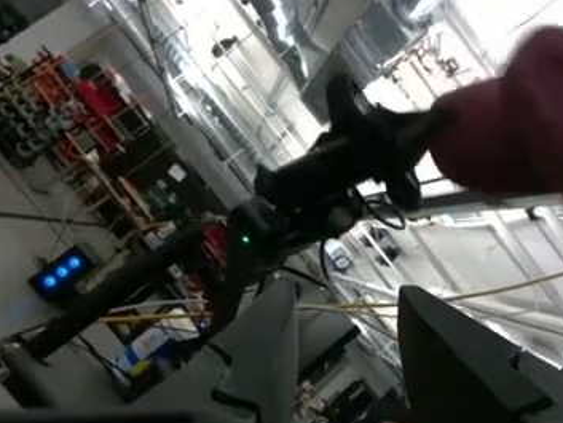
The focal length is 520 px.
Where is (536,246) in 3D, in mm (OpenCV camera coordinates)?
(1745, 240, 3432)

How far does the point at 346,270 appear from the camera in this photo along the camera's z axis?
548.5 centimetres

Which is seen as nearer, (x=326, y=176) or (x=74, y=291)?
(x=326, y=176)

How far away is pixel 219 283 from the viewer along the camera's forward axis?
1.144 metres

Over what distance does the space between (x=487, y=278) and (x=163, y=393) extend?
181.02 inches

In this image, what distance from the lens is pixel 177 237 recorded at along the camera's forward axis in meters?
1.056

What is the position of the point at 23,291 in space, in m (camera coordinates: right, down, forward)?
(-1.862, 0.577, 3.805)

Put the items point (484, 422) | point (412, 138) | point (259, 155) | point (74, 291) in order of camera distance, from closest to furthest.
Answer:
point (484, 422)
point (412, 138)
point (74, 291)
point (259, 155)

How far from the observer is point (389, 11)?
8.434ft

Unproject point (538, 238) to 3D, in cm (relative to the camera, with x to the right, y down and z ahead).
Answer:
(173.8, 18.3, 339.6)

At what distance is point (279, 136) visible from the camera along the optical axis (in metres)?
5.445

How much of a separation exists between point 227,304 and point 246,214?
668 millimetres

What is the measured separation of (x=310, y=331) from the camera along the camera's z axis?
1134 mm

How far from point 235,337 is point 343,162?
1.471 feet

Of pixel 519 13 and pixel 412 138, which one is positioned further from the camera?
pixel 519 13

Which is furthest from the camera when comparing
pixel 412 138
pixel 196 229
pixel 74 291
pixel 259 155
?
pixel 259 155

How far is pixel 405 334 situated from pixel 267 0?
388.6 centimetres

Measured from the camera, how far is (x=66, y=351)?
3.648 ft

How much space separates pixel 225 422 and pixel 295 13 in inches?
155.33

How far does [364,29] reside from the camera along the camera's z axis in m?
2.855

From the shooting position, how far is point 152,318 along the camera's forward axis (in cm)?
126.9

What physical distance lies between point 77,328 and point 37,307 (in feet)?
10.381

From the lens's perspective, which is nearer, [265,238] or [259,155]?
[265,238]
